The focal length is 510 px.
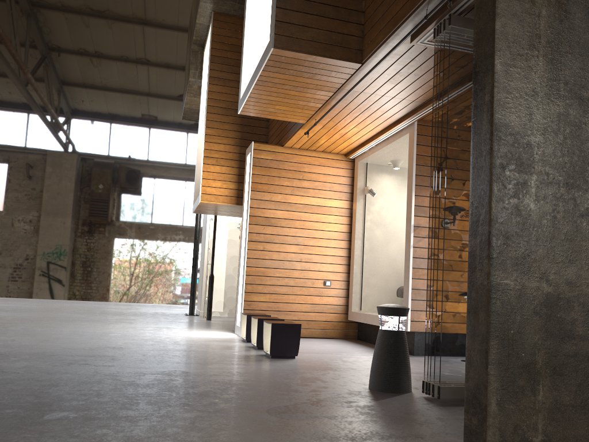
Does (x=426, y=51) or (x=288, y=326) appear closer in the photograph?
(x=426, y=51)

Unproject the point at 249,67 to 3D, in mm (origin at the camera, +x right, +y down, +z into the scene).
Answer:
(-590, -2365, 6741)

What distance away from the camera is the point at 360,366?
211 inches

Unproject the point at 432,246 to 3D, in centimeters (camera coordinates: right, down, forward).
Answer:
(109, 0, 402)

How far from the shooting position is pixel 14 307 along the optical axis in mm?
11857

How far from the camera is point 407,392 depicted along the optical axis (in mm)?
4057

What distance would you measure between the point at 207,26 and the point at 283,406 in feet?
28.0

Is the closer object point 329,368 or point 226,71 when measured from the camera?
point 329,368

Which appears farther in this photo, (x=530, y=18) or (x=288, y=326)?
(x=288, y=326)

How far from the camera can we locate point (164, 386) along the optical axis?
3812 mm

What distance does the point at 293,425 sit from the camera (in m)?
2.91

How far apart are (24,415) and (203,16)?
8.50 meters

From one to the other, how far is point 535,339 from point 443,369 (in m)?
1.82

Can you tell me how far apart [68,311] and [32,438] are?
10046 mm

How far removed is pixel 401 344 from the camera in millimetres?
4103

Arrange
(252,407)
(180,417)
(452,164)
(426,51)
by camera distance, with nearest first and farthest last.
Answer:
(180,417) → (252,407) → (452,164) → (426,51)

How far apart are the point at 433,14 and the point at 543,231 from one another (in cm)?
275

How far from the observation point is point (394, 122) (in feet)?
22.4

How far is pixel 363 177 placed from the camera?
841 centimetres

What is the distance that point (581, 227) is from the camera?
2.15m

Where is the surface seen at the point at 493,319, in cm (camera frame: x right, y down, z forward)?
(79, 29, 201)

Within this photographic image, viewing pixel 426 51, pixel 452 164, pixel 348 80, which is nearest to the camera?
pixel 452 164

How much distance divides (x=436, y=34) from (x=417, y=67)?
0.97 metres
